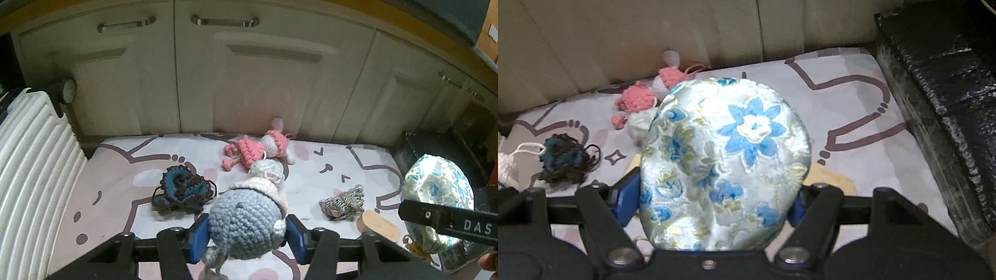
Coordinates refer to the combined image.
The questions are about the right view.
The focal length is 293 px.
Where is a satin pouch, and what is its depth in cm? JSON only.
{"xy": [725, 162], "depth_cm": 10.6}
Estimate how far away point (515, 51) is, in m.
0.434
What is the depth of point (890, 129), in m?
0.344
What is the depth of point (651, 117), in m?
0.387
